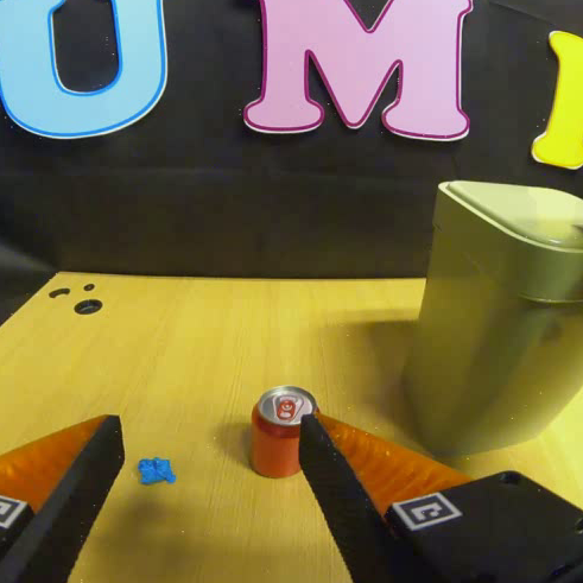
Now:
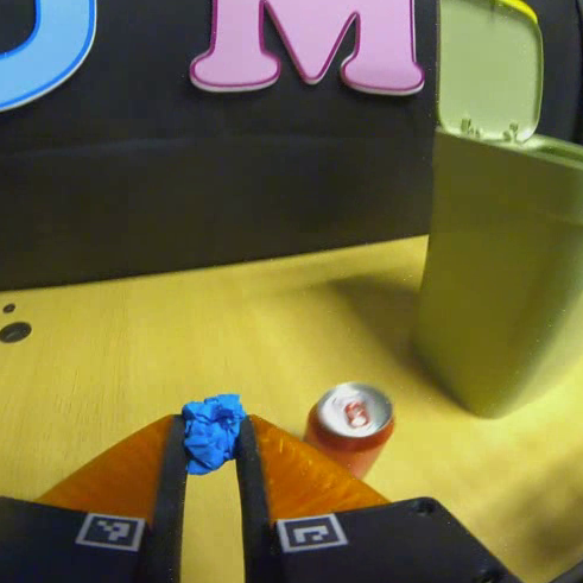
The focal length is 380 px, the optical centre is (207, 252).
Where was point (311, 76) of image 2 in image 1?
[353, 122]
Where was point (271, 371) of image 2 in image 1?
[274, 376]
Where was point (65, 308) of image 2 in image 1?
[133, 294]
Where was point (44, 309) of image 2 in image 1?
[116, 292]
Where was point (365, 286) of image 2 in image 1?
[387, 317]
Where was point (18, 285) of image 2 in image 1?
[100, 270]
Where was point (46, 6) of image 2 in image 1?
[126, 52]
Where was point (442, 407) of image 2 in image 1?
[399, 433]
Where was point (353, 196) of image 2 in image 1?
[393, 231]
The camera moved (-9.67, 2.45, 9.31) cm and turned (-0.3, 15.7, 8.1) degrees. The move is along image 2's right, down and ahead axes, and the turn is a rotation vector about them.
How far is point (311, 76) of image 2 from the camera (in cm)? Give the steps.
In image 1: (353, 122)
Lens distortion: too large to triangulate
Depth by eye ≈ 44.1 cm
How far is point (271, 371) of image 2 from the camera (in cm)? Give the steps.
In image 1: (274, 376)
Lens distortion: too large to triangulate
Depth by eye ≈ 40.8 cm
